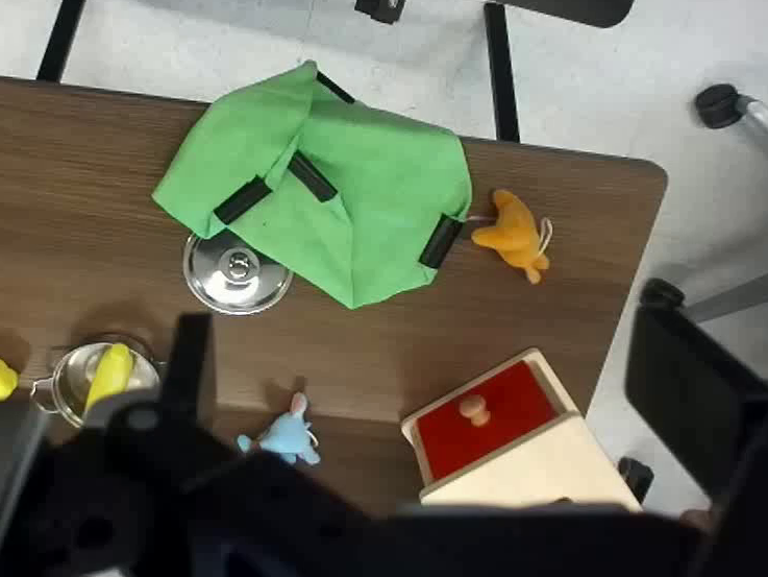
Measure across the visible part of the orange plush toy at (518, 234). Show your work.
True span ~ 4.4 cm
Endpoints: (501, 259), (533, 214)
Apparent span = sqrt((533 - 501)**2 + (259 - 214)**2) = 55 px
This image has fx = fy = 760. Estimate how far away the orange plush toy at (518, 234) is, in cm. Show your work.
Distance = focal length * true span / apparent span = 760 * 4.4 / 55 = 60.8 cm
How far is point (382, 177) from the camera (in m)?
0.599
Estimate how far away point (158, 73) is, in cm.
128.8
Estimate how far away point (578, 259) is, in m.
0.648
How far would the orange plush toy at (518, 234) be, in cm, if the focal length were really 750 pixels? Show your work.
Distance = focal length * true span / apparent span = 750 * 4.4 / 55 = 60.0 cm
